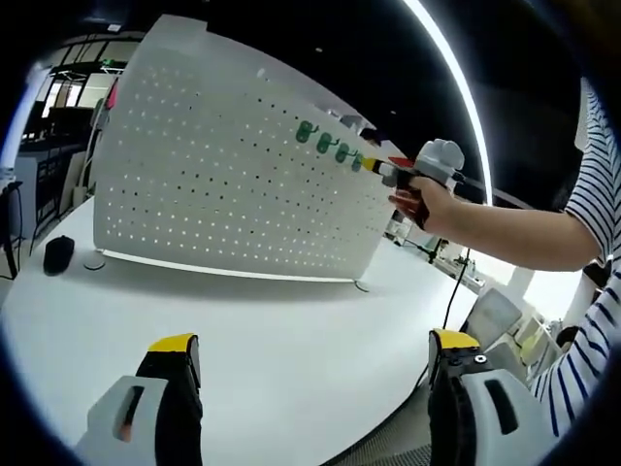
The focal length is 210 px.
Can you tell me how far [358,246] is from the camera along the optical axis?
0.569 meters

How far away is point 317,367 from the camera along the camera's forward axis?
10.32 inches

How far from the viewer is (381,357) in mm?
326

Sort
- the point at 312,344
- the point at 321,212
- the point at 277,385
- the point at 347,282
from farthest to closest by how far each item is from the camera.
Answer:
the point at 347,282, the point at 321,212, the point at 312,344, the point at 277,385

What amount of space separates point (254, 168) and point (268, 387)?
33.7cm

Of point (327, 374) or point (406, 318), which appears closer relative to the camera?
point (327, 374)

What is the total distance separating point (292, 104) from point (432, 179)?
273mm

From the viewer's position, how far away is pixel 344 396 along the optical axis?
220 millimetres

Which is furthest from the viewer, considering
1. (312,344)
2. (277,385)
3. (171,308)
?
(312,344)

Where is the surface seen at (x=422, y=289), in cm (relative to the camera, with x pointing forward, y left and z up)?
(85.3, -52.1, -23.8)

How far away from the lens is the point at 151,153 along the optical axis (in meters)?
0.229

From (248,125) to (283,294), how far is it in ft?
1.094

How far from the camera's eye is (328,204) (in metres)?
0.451

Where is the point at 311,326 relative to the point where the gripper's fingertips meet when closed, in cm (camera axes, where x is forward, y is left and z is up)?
(22.8, -0.2, -10.9)

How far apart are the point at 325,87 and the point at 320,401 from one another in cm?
353.7

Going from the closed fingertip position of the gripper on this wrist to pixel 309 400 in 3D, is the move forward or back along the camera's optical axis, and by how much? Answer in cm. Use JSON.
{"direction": "forward", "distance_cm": 7.6}

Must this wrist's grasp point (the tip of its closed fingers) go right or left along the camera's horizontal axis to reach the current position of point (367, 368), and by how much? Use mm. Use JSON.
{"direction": "right", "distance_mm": 95}

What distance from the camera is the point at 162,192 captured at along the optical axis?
0.266 m

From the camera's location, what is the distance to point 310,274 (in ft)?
1.710

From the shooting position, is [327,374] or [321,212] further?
[321,212]

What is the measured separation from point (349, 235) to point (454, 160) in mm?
329

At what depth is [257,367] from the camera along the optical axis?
22.4 cm

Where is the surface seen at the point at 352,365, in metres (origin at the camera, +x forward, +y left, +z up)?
(0.288, -0.066, -0.207)

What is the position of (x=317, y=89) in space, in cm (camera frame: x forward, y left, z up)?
(255.1, -8.3, 229.2)

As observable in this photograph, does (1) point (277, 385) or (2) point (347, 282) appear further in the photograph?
(2) point (347, 282)

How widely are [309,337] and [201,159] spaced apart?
13.57 inches

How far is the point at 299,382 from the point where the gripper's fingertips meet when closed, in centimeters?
17.2
